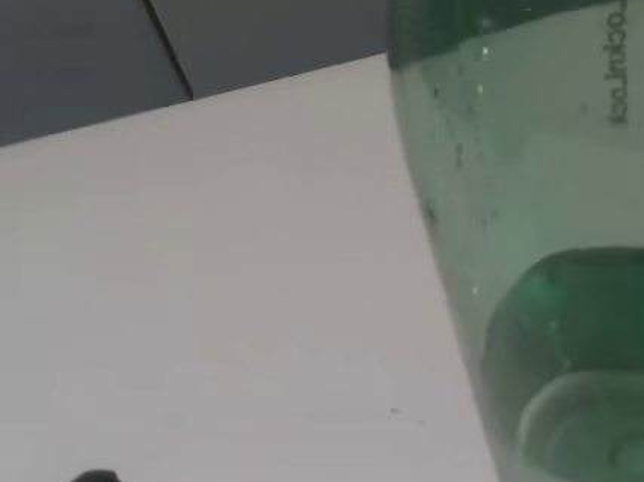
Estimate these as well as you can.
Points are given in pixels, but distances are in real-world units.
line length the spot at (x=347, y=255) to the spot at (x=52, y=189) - 0.142m.
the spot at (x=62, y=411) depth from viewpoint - 0.311m.
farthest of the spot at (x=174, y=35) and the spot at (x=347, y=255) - The spot at (x=174, y=35).
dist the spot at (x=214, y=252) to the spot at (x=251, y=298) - 0.031m.
